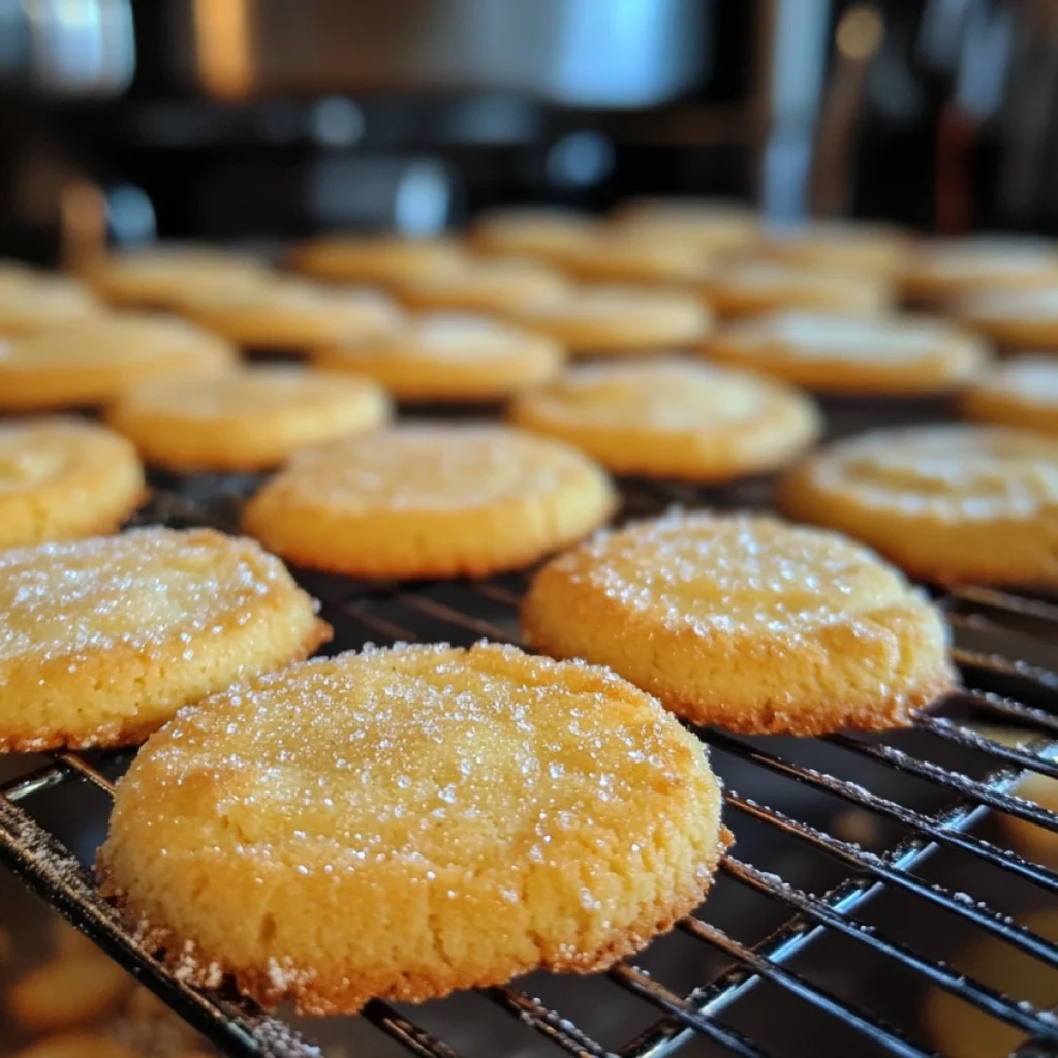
The camera depth at the round cookie shape near (411,826) is 19.0 cm.
The spot at pixel (830,696) lies at roughly 22.6 cm from the camera.
The spot at pixel (421,905) is at a depth of 18.1 cm.
The camera depth at the spot at pixel (136,870) is 18.9 cm.
The camera is separated from the spot at pixel (214,786) by 19.2 cm.
The Euclidean distance from the spot at pixel (136,870) to the round cookie shape near (411,826) measures 2.8 cm.
